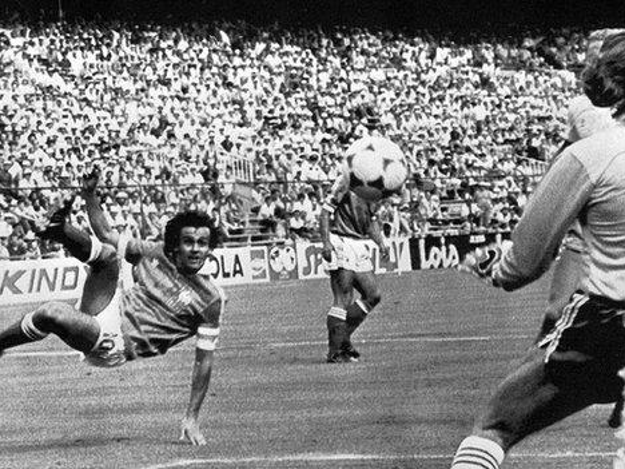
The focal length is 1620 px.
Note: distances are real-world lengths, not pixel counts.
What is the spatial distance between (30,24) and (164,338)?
28.1 m

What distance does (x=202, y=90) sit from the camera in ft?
119

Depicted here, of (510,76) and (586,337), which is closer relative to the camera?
(586,337)

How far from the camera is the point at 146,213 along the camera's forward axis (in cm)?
2906

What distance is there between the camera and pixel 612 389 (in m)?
5.15

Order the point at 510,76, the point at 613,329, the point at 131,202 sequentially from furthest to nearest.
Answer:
the point at 510,76 > the point at 131,202 > the point at 613,329

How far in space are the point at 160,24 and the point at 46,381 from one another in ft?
88.7

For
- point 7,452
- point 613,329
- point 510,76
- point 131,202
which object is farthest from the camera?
point 510,76

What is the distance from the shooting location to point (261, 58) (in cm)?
3960

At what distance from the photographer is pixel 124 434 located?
9.66 meters

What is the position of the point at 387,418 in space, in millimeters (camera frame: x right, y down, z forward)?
(466, 1137, 10014)

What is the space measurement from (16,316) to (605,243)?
18.8 m

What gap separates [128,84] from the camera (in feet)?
115

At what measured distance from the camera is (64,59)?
35.1 m

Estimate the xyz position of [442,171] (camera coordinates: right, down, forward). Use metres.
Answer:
(2.85, -1.38, 35.55)

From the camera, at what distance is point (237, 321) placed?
20.1 m

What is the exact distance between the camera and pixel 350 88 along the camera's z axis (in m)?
39.7

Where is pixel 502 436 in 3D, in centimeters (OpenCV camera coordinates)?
(59, 62, 501)

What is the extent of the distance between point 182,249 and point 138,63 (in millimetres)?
27471

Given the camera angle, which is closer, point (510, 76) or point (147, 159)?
point (147, 159)

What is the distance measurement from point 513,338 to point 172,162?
17119mm

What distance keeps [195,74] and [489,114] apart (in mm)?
7395

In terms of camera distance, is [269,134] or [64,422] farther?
[269,134]
